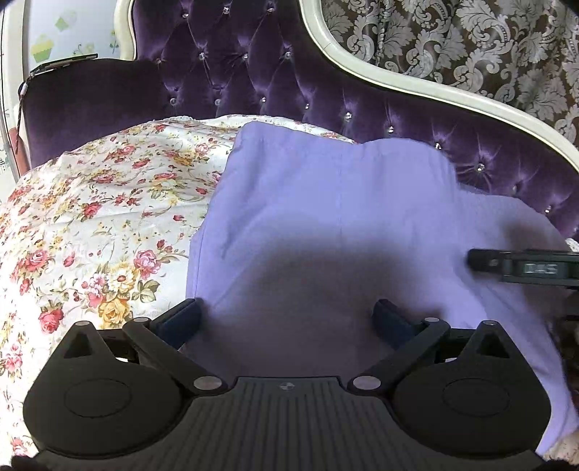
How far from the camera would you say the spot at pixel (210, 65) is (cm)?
Depth: 48.7 centimetres.
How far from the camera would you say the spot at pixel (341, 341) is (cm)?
Depth: 12.9 centimetres.
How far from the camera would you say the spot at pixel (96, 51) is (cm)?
Depth: 44.3 centimetres.
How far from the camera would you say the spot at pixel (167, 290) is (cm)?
Depth: 15.8 centimetres.
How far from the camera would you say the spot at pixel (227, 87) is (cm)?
Depth: 51.9 centimetres.
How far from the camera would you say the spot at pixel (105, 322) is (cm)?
Depth: 13.7 centimetres.
